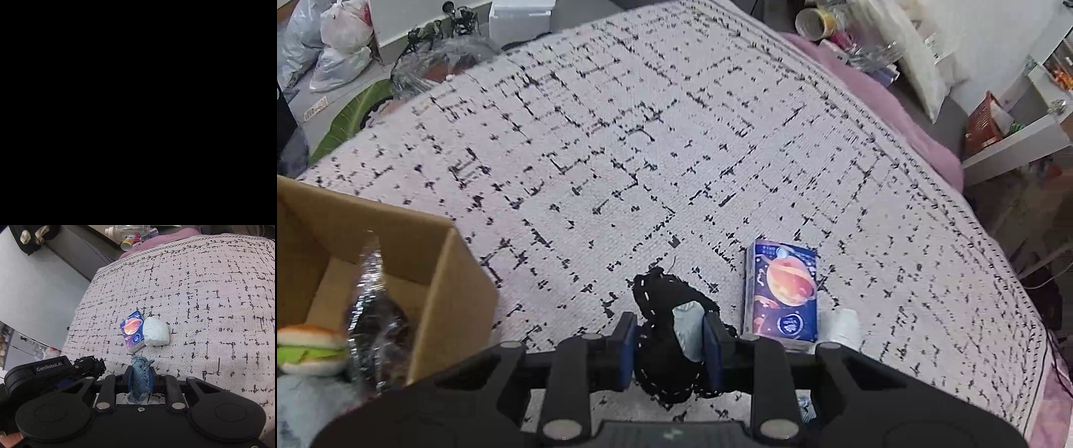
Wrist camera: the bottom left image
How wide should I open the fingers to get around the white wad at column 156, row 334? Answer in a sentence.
In reality, the white wad at column 156, row 334 is 0.045 m wide.

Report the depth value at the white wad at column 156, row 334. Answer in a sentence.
The camera's distance to the white wad at column 156, row 334 comes out to 0.197 m.

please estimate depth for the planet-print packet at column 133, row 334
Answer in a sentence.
The camera depth at the planet-print packet at column 133, row 334 is 0.240 m.

